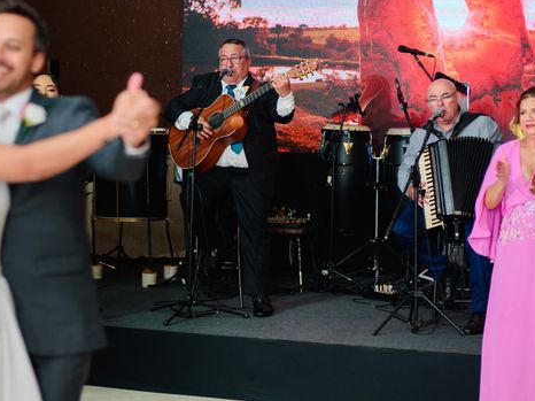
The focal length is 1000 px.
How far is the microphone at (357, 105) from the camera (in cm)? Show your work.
Edge pixels: (357, 92), (361, 116)
True size across the view ≈ 17.4 cm
Apparent size = √((361 - 357)² + (116 - 92)²) = 24 px
Distance from the camera = focal length × true size / apparent size = 1000 × 17.4 / 24 = 725.0 cm
